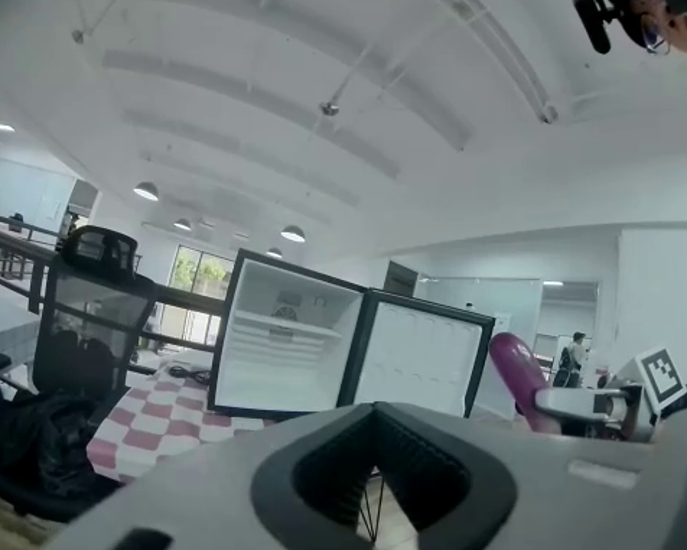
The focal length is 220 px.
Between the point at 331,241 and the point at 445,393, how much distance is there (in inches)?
189.59

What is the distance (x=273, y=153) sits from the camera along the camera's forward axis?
3741 millimetres

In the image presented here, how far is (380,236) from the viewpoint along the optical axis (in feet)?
12.06

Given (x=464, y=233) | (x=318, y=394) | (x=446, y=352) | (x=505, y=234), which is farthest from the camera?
(x=464, y=233)

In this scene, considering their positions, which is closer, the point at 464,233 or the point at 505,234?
the point at 505,234

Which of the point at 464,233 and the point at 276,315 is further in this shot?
the point at 464,233

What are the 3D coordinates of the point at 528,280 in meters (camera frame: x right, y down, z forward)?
(3.010, 0.018, 2.852)

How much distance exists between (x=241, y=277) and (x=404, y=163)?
12.134 feet

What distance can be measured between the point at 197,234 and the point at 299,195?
3218mm

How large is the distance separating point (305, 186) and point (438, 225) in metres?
2.89

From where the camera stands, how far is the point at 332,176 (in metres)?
4.08

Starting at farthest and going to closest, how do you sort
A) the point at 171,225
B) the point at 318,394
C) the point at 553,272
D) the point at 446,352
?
the point at 171,225, the point at 553,272, the point at 318,394, the point at 446,352

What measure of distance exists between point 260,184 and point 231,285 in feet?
15.01

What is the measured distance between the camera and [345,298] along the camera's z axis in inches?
30.89

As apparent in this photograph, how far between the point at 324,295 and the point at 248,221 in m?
5.25

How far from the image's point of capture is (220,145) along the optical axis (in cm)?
357.1

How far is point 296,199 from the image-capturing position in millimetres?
4731

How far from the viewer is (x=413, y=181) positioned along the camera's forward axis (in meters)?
3.31

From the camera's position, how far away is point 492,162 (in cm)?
210.6

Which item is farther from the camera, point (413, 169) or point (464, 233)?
point (413, 169)

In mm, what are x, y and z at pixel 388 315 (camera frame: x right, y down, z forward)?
(142, 126, 662)

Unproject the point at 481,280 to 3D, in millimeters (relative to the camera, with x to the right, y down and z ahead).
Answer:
(2561, 60, 3609)

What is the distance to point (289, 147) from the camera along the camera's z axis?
11.787ft
